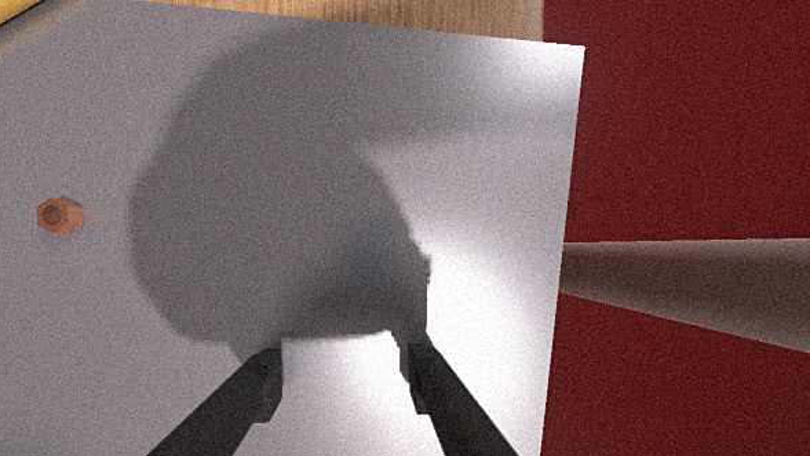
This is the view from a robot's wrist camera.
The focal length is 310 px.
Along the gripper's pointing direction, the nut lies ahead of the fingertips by 0.5 centimeters.
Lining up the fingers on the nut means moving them 12.6 centimeters to the left and 6.6 centimeters up.
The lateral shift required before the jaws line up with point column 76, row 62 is 11.8 centimeters to the left.
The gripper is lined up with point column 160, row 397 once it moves 8.1 centimeters to the left and 1.4 centimeters down.
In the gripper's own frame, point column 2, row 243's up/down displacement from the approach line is 5.4 centimeters up.
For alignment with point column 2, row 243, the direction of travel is left.
